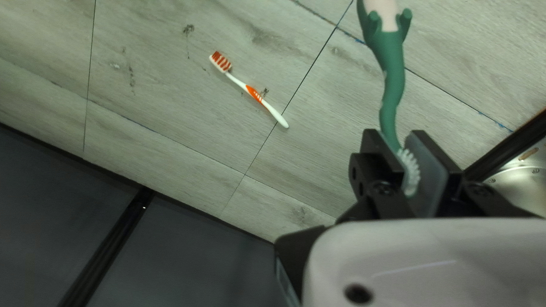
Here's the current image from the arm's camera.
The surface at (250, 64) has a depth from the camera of 44 centimetres.
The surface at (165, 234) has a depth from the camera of 70 centimetres.
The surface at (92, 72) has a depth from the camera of 50 centimetres.
